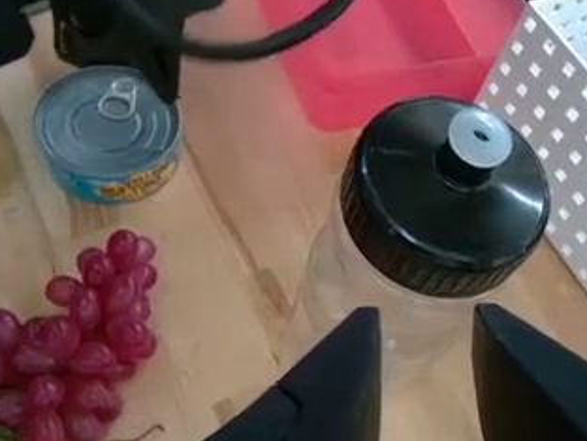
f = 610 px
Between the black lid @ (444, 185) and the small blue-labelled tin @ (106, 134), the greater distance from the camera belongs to the small blue-labelled tin.
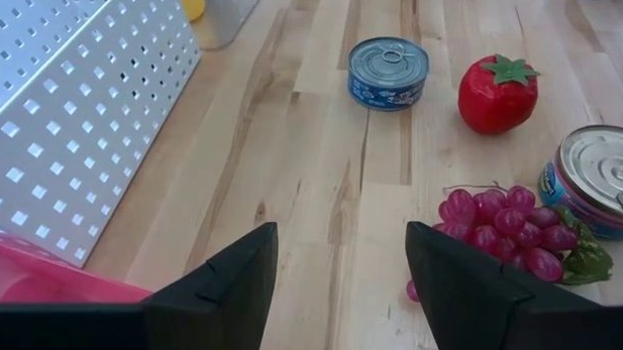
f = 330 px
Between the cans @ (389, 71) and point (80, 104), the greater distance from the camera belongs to the cans @ (389, 71).
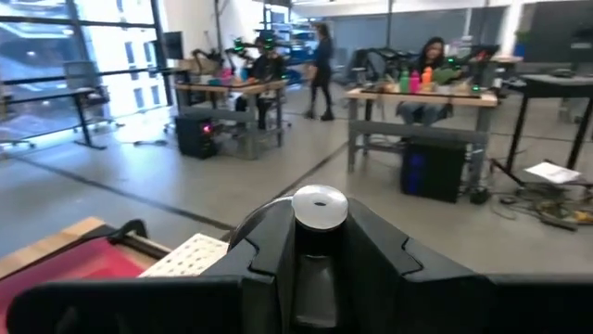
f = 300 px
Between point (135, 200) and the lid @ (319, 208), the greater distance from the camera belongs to point (135, 200).
